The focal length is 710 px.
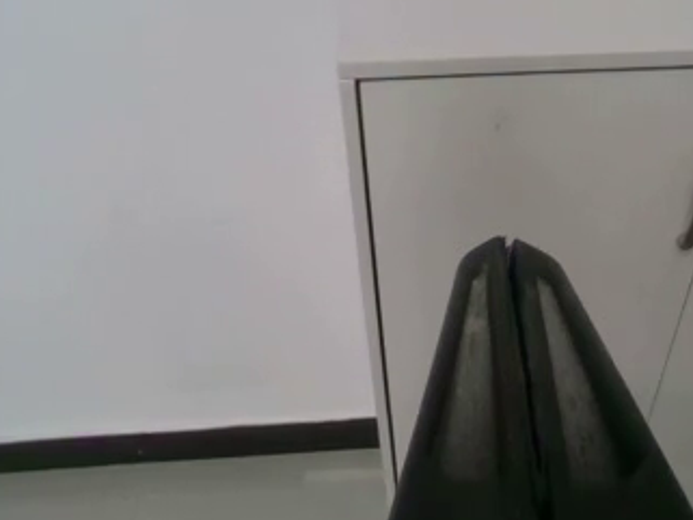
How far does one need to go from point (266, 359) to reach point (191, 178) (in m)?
0.294

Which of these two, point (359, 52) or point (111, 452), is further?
point (111, 452)

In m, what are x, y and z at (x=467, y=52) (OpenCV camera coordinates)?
(0.069, -0.117, 0.399)

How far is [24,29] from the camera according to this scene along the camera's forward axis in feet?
2.294

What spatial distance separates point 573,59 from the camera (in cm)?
39.4

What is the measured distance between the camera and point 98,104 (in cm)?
74.2

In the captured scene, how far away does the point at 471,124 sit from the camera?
1.375ft

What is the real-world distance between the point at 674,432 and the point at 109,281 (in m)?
0.661

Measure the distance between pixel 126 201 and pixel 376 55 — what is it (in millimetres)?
485

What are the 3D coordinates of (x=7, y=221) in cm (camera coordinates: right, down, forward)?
(-36.6, -4.1, 83.7)

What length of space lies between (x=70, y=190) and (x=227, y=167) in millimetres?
173

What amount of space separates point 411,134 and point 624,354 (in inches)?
11.22

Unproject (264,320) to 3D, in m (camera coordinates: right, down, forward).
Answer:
(-0.101, 0.078, 0.925)

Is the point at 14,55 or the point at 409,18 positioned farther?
the point at 14,55

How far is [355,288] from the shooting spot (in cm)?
88.3

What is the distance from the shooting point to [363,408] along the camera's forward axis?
3.385ft

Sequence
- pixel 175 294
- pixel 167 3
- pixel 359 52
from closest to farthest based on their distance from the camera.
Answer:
1. pixel 359 52
2. pixel 167 3
3. pixel 175 294

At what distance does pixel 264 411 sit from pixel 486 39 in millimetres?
749

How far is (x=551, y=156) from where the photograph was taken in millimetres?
435

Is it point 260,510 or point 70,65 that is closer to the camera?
point 70,65

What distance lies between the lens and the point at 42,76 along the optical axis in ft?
2.388

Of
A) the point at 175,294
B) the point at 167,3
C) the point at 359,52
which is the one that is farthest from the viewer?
the point at 175,294

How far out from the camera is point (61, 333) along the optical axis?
94.9 centimetres
